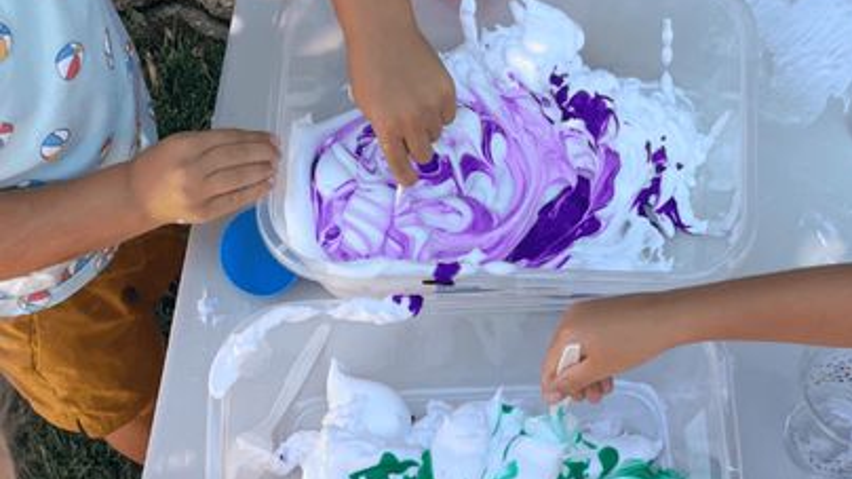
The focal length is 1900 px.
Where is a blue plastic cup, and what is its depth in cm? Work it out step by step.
Pixel: (252, 258)
Opposite edges: (230, 222), (273, 294)
Apparent span = √((273 − 230)² + (294 − 222)²) = 84 px
True span ≈ 5.2 cm
Depth = focal length × true span ÷ apparent span = 1900 × 5.2 ÷ 84 = 117.6 cm
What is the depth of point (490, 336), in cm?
117.5
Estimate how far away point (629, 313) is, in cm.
110.0
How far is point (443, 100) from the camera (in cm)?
115.1
